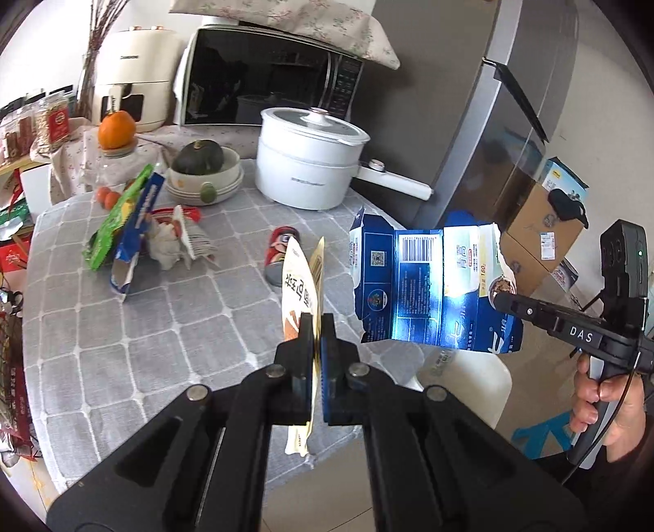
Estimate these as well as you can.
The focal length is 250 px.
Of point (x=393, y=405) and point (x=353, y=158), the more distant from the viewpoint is point (x=353, y=158).
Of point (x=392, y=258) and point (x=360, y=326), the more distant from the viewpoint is point (x=360, y=326).
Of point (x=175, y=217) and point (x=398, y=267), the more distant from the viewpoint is point (x=175, y=217).
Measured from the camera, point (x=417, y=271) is 24.3 cm away.
